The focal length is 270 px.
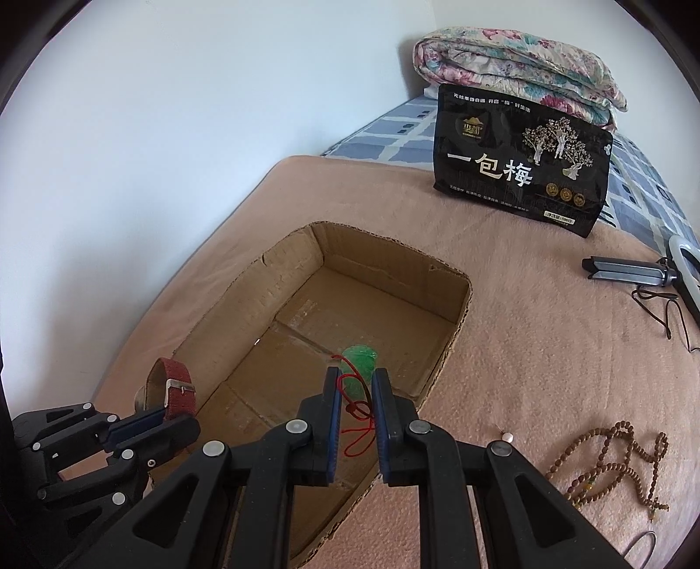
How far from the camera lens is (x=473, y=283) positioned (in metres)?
0.25

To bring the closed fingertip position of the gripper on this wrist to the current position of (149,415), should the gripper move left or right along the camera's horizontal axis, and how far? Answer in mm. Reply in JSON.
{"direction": "left", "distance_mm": 113}

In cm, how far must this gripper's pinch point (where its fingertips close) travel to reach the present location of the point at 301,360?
10.9

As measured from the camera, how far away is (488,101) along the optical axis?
0.22m

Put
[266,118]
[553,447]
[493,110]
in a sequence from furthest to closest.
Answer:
[266,118]
[493,110]
[553,447]

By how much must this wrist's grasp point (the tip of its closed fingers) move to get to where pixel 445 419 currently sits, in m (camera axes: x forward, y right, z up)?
(0.053, 0.069, -0.051)

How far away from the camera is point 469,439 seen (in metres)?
0.17

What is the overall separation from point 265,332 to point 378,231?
0.564 feet

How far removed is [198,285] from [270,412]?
8.30 inches

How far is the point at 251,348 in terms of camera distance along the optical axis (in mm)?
245

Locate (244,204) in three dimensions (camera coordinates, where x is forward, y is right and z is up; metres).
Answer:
(0.405, -0.181, 0.167)

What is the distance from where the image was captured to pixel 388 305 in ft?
0.80

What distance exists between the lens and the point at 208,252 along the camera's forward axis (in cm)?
35.2

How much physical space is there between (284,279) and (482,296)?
0.632ft

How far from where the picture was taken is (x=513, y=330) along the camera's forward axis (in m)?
0.21

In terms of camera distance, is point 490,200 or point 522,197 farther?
point 490,200

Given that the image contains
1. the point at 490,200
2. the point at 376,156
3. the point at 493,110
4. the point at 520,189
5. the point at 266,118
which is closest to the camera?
the point at 493,110

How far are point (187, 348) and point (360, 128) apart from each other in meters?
0.68

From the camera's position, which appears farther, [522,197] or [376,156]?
[376,156]

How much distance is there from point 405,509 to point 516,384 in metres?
0.13

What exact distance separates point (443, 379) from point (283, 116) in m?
0.51

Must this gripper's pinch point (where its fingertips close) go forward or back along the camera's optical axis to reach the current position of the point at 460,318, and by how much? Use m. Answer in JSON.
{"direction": "forward", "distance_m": 0.033}

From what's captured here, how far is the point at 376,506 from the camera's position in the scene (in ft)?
0.50

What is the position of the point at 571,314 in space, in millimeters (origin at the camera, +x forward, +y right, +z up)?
(203, 219, -11)

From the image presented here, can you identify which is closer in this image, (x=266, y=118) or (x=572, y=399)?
(x=572, y=399)

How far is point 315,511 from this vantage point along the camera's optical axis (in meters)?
0.15

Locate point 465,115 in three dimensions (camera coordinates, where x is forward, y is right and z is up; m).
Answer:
(0.245, 0.137, 0.227)
